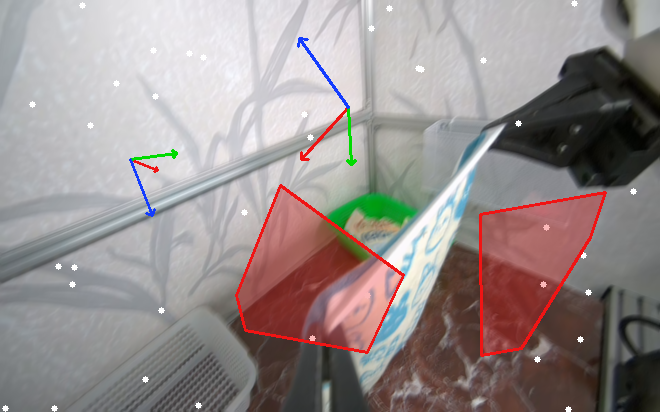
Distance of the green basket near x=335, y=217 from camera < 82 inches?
yes
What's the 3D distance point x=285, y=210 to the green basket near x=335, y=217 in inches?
8.0 inches
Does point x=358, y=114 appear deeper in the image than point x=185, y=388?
yes
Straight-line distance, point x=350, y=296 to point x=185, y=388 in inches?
25.9 inches
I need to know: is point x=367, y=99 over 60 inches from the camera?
no
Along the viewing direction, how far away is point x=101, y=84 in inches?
15.6 inches
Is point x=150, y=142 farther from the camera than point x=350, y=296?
yes
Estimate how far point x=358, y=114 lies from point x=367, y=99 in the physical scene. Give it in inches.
2.8 inches
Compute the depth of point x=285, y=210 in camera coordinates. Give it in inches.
29.7 inches
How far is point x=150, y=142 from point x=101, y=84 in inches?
4.2 inches
